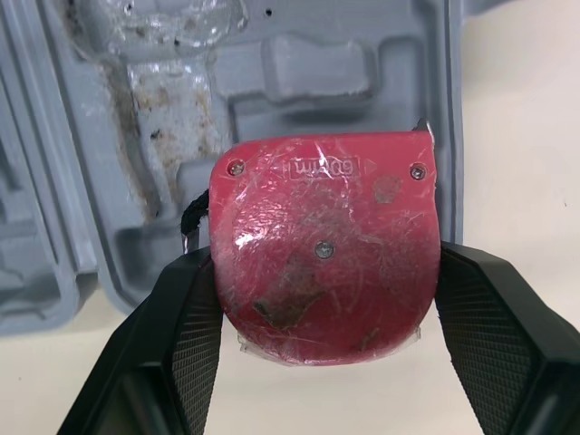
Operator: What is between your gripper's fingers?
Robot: A worn red object with screws
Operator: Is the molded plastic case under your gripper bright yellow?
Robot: No, the case is grey.
Operator: between point column 259, row 334 and point column 217, row 69 which is further from camera
Reply in plain English.
Robot: The farther one is point column 217, row 69.
Operator: For the log: distance between point column 217, row 69 and the tape measure at column 322, row 240? Reply in plain English.
Robot: Straight line: 2.7 in.
Operator: Less than 5.6 in between the lens and the tape measure at column 322, row 240? True or false?
Robot: true
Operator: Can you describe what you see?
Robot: My black gripper fingers are around a worn red object with screws in its face, above a dirty grey molded plastic case on a pale surface.
